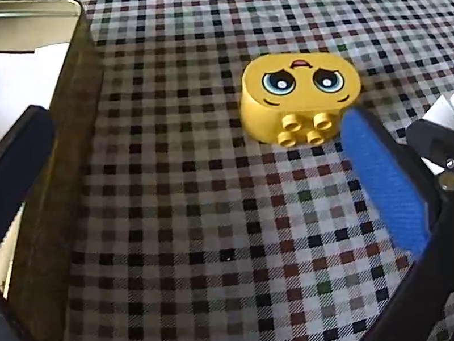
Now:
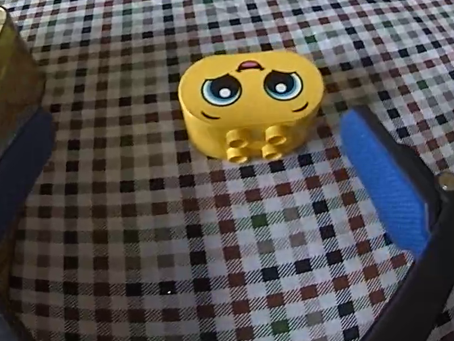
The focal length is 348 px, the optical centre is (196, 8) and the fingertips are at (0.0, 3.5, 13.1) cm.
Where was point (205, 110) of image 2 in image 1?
[267, 98]
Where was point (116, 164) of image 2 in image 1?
[177, 147]
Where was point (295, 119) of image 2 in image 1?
[340, 108]
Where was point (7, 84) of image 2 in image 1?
[80, 73]
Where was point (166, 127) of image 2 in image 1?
[222, 116]
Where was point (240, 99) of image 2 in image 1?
[294, 90]
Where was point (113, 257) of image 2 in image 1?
[176, 230]
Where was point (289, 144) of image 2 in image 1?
[331, 131]
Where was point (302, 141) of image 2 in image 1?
[337, 131]
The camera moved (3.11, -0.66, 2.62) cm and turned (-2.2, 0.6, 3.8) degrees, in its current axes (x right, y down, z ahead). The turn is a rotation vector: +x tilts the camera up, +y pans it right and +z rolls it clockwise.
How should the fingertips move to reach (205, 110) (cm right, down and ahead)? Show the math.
Match in image 1: (267, 98)
Lens distortion: small
With the camera's turn undone = (267, 98) rotated by (2.2, -0.6, -3.8) degrees = (268, 79)
Shift in x = 268 - 205 = 63 px
Pixels from centre = 268 - 196 = 72 px
Depth = (focal length * move right - pixels from centre * move ahead) / shift = (348 * 3.11 - 72 * 2.62) / 63 = (1082.28 - 188.64) / 63 = 893.64 / 63 = 14.2 cm
Right of the camera = (x - centre x) * depth / focal length = (205 - 196) * 14.2 / 348 = 0.4 cm
Down from the camera = (y - centre y) * depth / focal length = (110 - 8) * 14.2 / 348 = 4.2 cm
Offset = (right, down, depth) - fingertips = (0.4, 4.2, 14.2) - (0.0, 3.5, 13.1) = (0.4, 0.7, 1.1) cm
Would the fingertips close on that exact spot? maybe
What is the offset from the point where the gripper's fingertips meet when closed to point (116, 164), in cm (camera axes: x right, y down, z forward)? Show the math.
Match in image 1: (177, 147)
Lens distortion: too large to triangulate
Estimated depth ≈ 15.1 cm
Right of the camera ≈ -3.8 cm
Down from the camera ≈ 7.4 cm
Offset = (right, down, depth) - fingertips = (-3.8, 7.4, 15.1) - (0.0, 3.5, 13.1) = (-3.8, 3.9, 2.0) cm
Would the fingertips close on that exact spot? no
